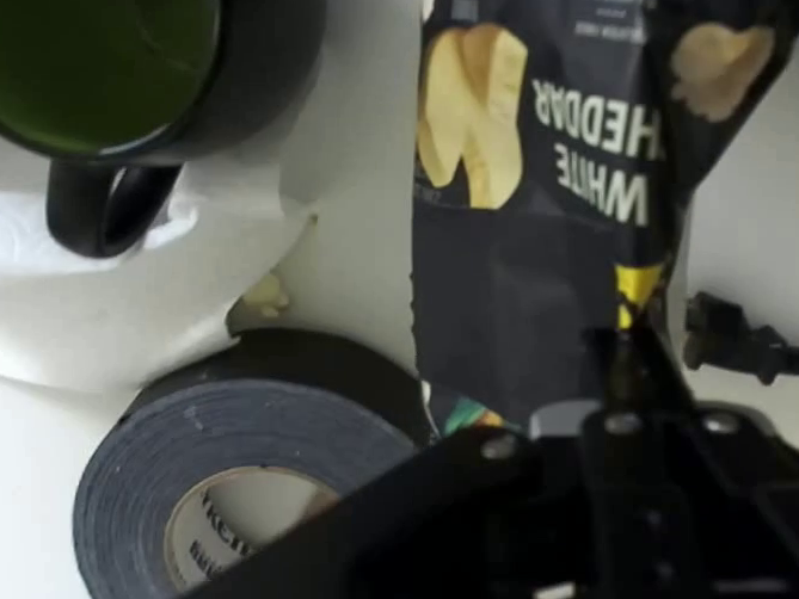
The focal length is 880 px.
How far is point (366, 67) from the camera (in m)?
0.328
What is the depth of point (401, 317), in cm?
35.9
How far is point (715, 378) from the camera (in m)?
0.357
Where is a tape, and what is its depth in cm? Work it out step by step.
Pixel: (300, 406)
Edge pixels: (76, 553), (378, 356)
Apparent span = sqrt((378 - 76)^2 + (553 - 356)^2) = 361 px
Real span: about 14.0 cm
Depth = focal length * real span / apparent span = 880 * 14.0 / 361 = 34.1 cm
